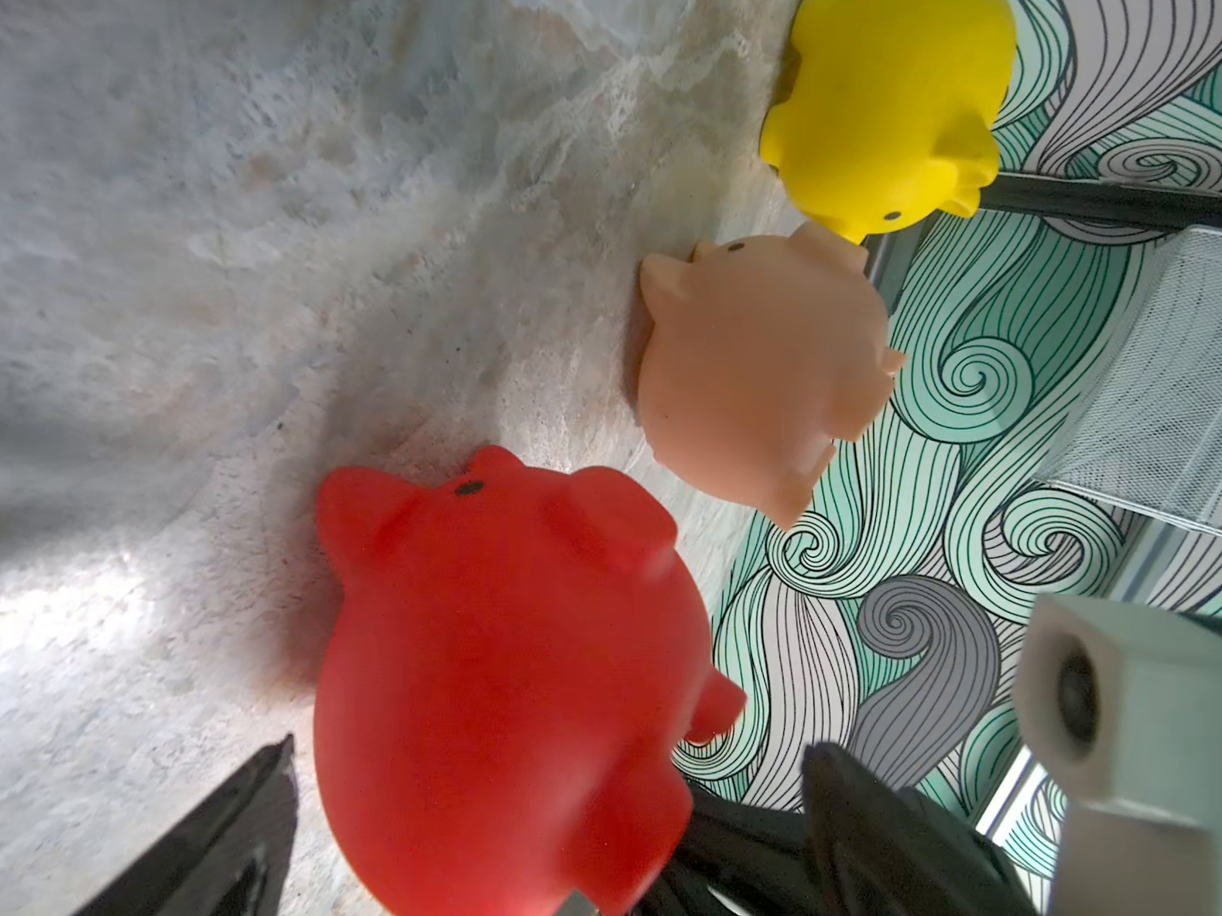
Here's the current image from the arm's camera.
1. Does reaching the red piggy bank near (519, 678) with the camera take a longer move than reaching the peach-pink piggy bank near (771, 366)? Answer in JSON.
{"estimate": "no"}
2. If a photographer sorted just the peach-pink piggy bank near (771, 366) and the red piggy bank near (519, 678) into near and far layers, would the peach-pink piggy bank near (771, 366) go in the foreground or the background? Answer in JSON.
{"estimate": "the background"}
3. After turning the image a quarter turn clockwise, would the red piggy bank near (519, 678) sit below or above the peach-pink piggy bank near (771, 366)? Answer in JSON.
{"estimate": "above"}
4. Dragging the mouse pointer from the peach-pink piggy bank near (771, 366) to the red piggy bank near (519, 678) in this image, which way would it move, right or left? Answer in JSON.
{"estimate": "left"}
